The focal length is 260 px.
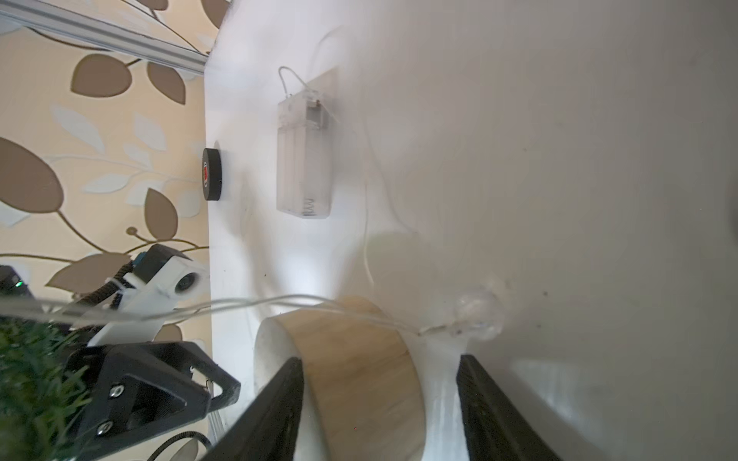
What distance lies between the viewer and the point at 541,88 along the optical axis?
0.079 m

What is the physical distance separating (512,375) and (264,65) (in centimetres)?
30.0

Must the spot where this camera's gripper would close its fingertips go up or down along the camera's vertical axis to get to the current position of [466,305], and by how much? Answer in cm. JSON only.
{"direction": "up", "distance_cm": 2.2}

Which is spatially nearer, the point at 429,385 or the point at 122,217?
the point at 429,385

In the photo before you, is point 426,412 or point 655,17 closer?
point 655,17

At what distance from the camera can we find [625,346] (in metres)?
0.067

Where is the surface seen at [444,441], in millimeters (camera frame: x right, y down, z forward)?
(30, 86, 111)

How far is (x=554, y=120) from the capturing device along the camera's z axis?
0.077m

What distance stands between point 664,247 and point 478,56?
0.077 metres

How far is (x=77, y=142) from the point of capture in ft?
1.634

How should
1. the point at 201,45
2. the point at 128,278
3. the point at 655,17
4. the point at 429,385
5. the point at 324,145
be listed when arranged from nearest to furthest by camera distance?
1. the point at 655,17
2. the point at 429,385
3. the point at 324,145
4. the point at 128,278
5. the point at 201,45

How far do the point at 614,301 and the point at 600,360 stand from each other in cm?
1.6

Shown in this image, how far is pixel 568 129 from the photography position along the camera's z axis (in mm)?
75

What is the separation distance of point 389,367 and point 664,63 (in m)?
0.126

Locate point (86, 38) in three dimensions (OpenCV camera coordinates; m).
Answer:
(-0.544, -0.328, 0.486)

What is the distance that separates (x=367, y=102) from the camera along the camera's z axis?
5.51 inches

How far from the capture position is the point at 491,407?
71 millimetres

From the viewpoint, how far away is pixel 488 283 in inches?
3.70

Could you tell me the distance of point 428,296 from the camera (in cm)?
11.5

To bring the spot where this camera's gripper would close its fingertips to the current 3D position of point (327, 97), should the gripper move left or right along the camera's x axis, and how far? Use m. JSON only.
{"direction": "left", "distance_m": 0.032}

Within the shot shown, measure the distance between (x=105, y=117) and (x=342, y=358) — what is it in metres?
0.718

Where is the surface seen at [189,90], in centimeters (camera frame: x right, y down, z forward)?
(-43.6, -29.6, 60.5)

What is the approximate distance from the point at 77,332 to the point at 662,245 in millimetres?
337

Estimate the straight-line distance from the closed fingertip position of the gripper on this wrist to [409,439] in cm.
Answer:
3.7

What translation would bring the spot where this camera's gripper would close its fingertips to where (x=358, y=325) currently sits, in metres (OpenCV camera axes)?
(-0.009, -0.005, 0.031)

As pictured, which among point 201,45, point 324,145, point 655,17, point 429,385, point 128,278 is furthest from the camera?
point 201,45

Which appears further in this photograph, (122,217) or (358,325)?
(122,217)
